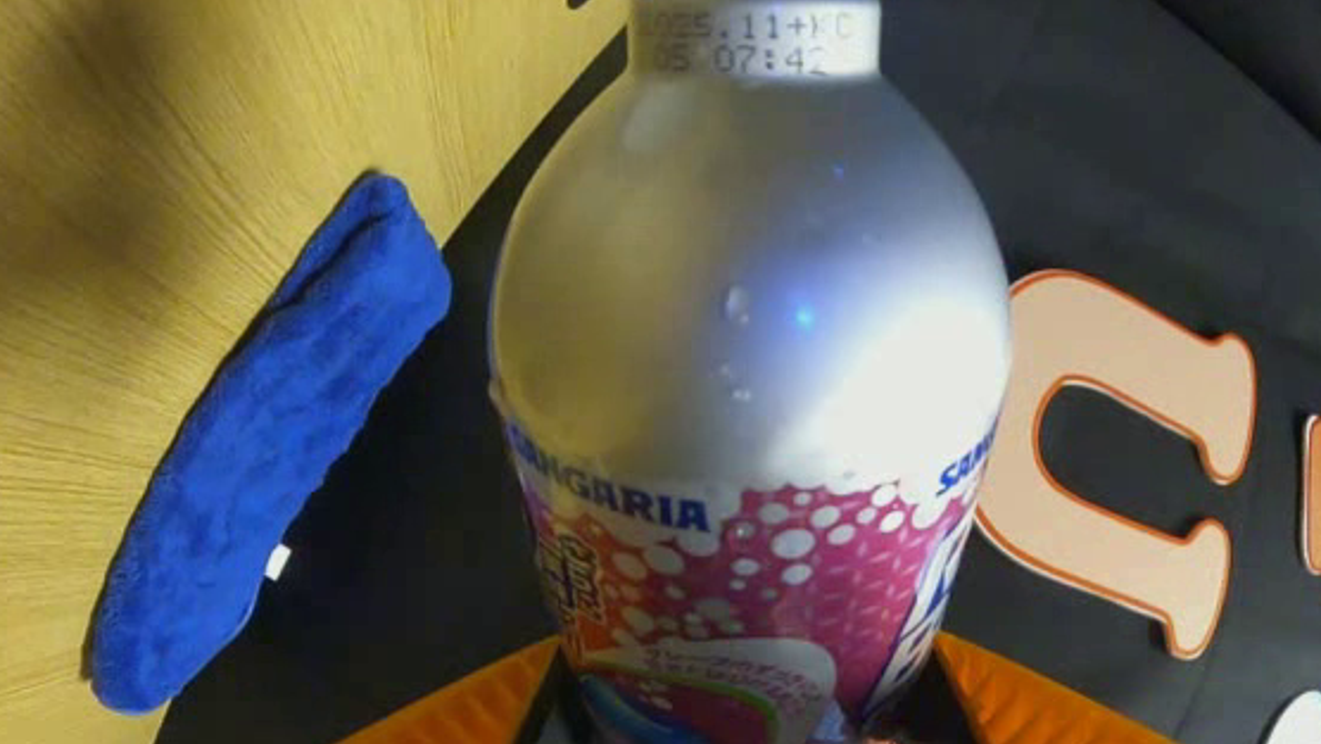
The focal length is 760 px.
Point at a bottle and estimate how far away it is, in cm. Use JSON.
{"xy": [751, 329], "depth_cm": 7.1}
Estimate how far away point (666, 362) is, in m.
0.073
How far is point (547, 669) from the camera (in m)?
0.124
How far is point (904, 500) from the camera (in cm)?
8.0
